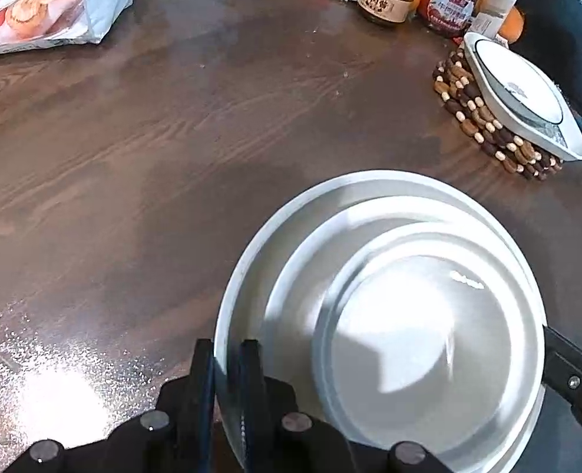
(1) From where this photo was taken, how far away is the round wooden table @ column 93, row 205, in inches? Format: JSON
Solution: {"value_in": 7}
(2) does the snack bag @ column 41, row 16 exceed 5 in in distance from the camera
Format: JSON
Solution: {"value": true}
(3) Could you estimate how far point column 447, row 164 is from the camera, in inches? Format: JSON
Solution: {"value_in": 10}
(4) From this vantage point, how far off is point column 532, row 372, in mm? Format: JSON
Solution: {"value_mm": 115}
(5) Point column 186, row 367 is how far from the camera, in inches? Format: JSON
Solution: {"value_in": 6}
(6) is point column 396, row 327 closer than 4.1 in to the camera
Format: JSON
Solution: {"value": false}
